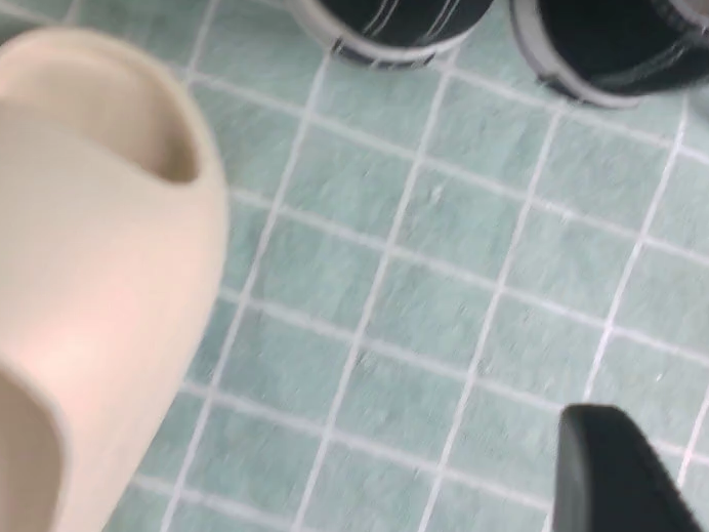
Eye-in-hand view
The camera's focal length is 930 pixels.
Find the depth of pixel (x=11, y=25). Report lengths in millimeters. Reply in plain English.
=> The camera sees pixel (x=11, y=25) at a depth of 348 millimeters.
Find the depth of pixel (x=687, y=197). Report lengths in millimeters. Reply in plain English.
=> The camera sees pixel (x=687, y=197) at a depth of 387 millimeters.
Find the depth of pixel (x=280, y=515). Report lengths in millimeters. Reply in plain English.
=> The camera sees pixel (x=280, y=515) at a depth of 362 millimeters.
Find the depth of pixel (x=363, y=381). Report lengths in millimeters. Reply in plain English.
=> The camera sees pixel (x=363, y=381) at a depth of 368 millimeters.
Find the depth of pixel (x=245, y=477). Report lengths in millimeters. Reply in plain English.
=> The camera sees pixel (x=245, y=477) at a depth of 360 millimeters.
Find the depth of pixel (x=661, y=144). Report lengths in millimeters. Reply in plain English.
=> The camera sees pixel (x=661, y=144) at a depth of 386 millimeters.
